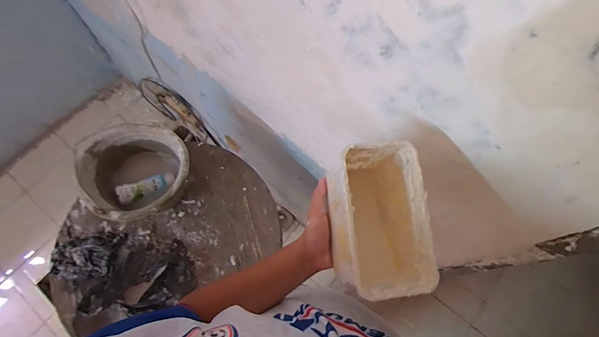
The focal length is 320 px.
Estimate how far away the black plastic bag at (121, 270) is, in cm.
81.9
